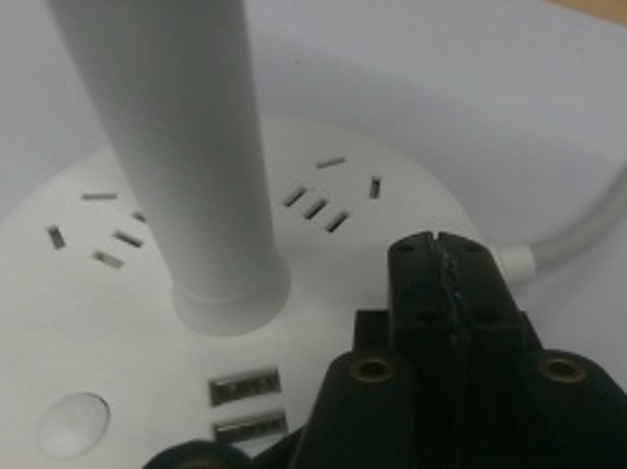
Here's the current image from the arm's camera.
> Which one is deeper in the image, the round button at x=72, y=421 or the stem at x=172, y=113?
It's the round button.
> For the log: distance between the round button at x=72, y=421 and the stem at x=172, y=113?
They're about 0.062m apart.
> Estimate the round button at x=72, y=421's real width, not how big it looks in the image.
About 0.012m across.
